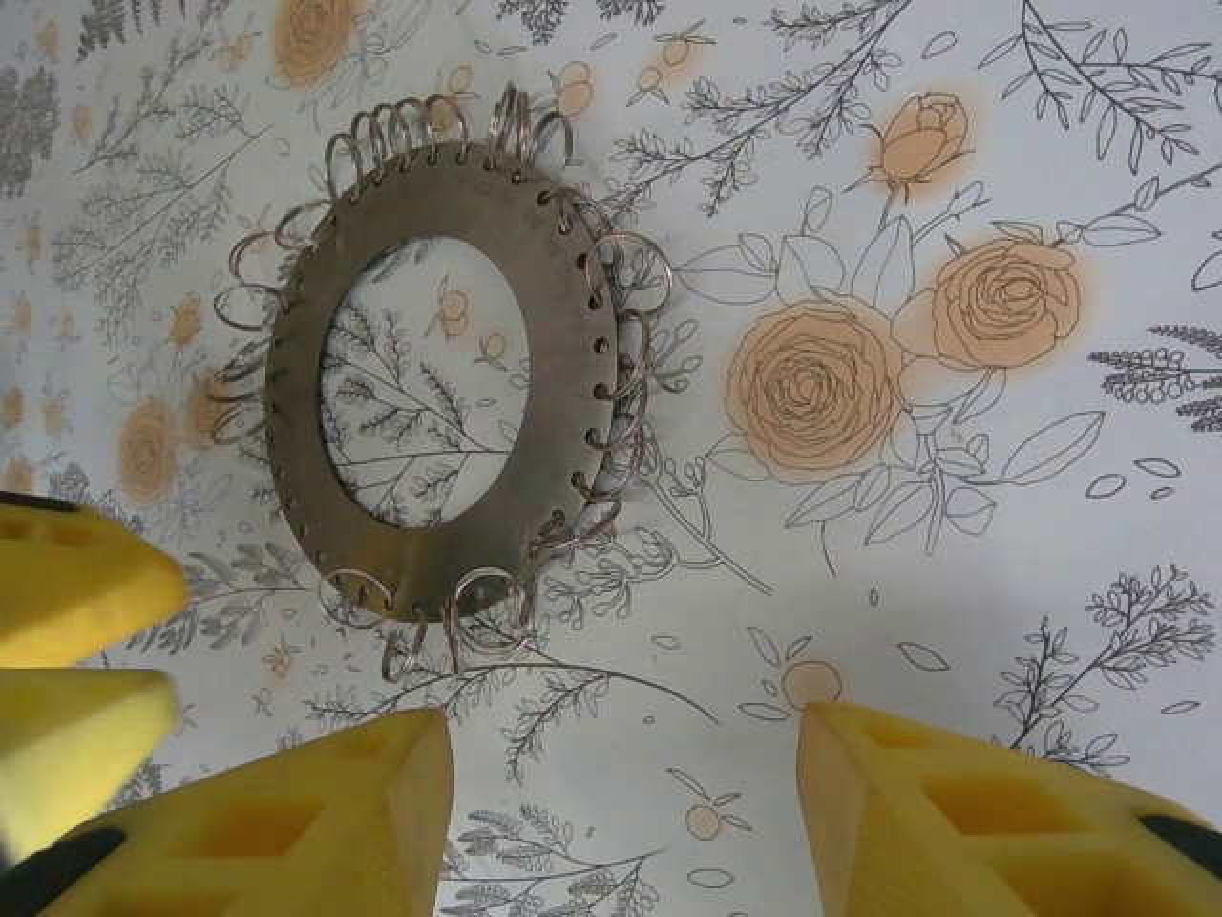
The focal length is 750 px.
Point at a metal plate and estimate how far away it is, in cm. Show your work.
Location: (451, 199)
Edge pixels: (399, 617), (480, 156)
Span in the image = √((480 - 399)² + (617 - 156)²) = 468 px
Physical span ≈ 13.4 cm
Depth = focal length × physical span / span in the image = 750 × 13.4 / 468 = 21.5 cm
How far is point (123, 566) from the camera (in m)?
0.194
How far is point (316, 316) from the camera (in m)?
0.243
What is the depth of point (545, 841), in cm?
19.2
